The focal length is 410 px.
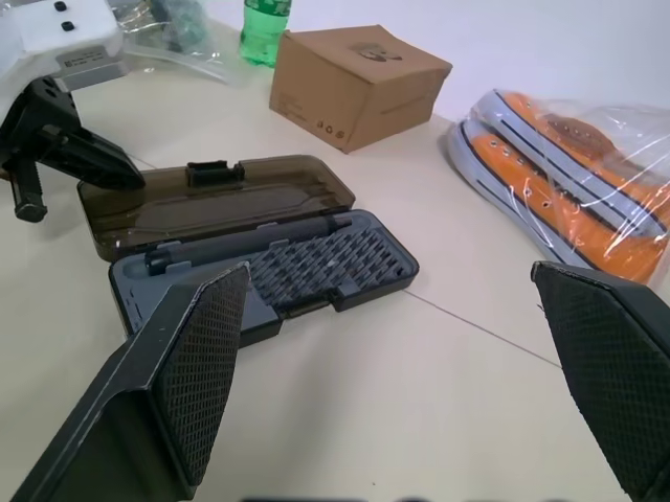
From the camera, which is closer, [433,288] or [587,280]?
[587,280]

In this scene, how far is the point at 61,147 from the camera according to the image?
24.5 cm

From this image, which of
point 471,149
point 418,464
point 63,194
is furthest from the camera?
point 471,149

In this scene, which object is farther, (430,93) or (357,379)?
(430,93)

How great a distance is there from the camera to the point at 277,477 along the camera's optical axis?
7.63 inches

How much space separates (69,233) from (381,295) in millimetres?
216

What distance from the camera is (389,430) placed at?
0.224m

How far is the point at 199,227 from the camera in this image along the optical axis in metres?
0.288

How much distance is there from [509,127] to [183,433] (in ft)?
1.532

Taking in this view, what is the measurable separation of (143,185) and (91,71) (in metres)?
0.089

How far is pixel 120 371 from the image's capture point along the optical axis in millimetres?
59

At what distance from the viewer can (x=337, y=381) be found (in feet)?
0.778

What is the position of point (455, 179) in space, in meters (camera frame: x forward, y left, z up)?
(0.503, -0.151, 0.085)

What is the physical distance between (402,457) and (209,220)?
197 millimetres

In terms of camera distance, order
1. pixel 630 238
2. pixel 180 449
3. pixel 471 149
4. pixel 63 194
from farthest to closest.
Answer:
pixel 471 149, pixel 630 238, pixel 63 194, pixel 180 449

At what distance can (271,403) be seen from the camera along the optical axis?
0.217 meters

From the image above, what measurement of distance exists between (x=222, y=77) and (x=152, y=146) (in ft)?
0.674

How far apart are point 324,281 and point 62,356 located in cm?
15.0

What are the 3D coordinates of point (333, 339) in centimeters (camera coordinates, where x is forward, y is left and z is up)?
(26.1, -0.1, -5.7)

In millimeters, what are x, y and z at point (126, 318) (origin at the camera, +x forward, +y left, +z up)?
(214, 107, -36)

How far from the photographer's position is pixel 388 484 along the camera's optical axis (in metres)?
0.205

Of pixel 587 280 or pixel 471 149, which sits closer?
pixel 587 280

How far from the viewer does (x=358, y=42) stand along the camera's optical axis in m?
0.498
